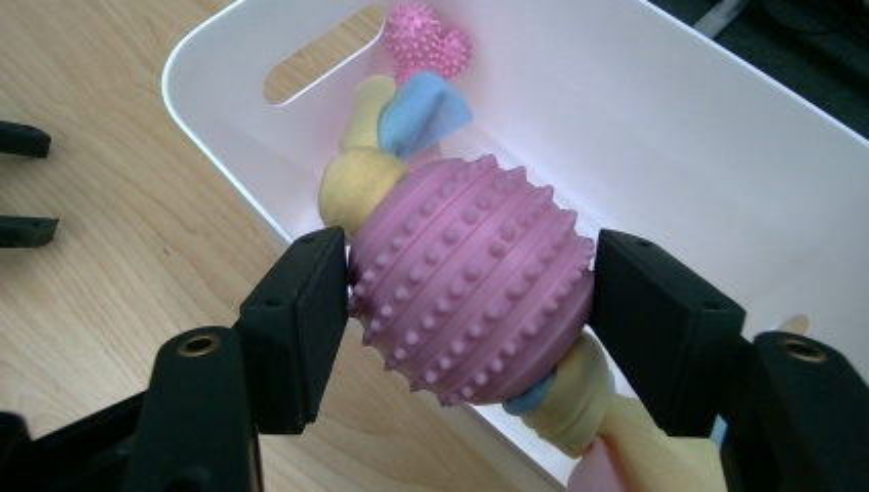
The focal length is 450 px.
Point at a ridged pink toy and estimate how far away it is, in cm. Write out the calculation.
Location: (472, 255)
Edges: (387, 196), (554, 362)
Size in the image = √((554 − 387)² + (362 − 196)²) = 235 px
Actual size ≈ 4.9 cm
Depth = focal length × actual size ÷ size in the image = 450 × 4.9 ÷ 235 = 9.4 cm
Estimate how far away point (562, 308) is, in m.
0.090
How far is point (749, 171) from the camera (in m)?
0.208
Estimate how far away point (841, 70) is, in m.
1.307
